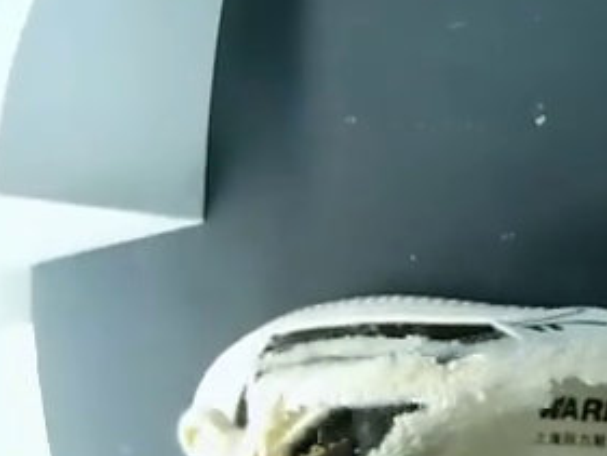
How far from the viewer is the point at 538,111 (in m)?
0.17

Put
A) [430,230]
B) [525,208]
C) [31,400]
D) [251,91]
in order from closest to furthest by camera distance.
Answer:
[525,208], [430,230], [251,91], [31,400]

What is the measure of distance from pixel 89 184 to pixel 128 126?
4.3cm

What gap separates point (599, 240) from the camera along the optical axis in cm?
14.6

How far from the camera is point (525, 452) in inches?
5.09

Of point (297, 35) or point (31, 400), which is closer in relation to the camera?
point (297, 35)

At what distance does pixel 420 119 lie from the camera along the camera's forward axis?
0.663 feet

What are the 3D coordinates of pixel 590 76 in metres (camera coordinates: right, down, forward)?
(0.114, -0.066, 0.154)

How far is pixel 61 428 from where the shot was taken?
1.443 feet

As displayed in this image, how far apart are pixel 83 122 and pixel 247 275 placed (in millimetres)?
128

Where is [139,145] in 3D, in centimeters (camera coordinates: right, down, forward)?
(-9.7, -4.9, 25.4)

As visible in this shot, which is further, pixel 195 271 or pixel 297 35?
pixel 195 271

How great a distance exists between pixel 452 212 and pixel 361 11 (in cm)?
12.7

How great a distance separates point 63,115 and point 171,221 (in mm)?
99

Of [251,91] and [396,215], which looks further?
[251,91]

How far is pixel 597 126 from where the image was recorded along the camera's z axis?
151 millimetres

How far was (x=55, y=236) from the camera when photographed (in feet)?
1.04

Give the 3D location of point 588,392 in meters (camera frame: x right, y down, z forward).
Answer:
(0.094, 0.053, 0.123)

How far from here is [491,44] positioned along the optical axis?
7.22 inches

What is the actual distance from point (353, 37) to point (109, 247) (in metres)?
0.27

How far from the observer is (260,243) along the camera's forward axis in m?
0.26

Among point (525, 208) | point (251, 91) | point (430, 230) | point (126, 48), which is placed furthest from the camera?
point (251, 91)

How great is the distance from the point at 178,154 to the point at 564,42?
0.22 metres
